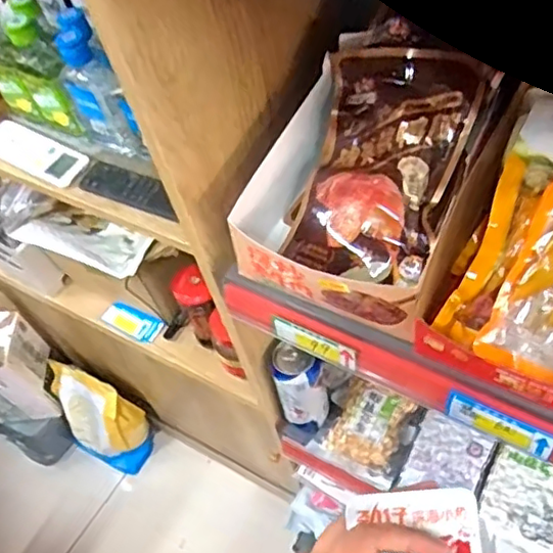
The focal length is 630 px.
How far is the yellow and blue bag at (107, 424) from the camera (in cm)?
144.6
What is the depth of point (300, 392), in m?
0.83
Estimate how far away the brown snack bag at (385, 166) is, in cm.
59.0
